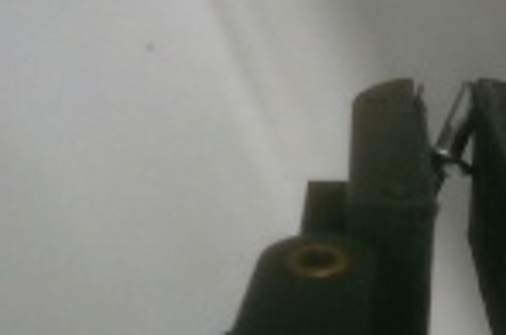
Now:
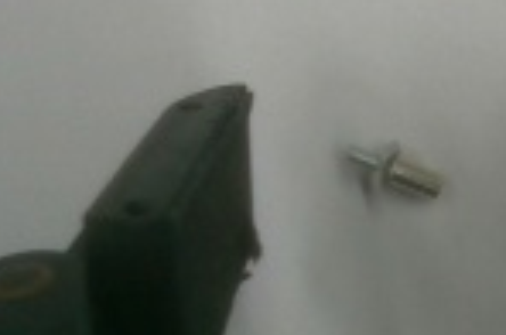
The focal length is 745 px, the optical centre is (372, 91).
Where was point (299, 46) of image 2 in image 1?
[167, 331]
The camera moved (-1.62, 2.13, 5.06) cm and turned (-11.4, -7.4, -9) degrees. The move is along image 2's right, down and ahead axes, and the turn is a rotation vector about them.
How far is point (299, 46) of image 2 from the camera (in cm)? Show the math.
In image 1: (167, 331)
Lens distortion: small
With the camera's turn undone = (167, 331) rotated by (11.4, 7.4, 9) degrees = (252, 146)
Disparity in y = 146 − 46 = 100 px
Pixels from centre = 146 − 91 = 55 px
Depth = (focal length × move down − pixels from centre × move ahead) ÷ disparity = (745 × 2.13 − 55 × 5.06) ÷ 100 = (1586.85 − 278.3) ÷ 100 = 1308.55 ÷ 100 = 13.1 cm
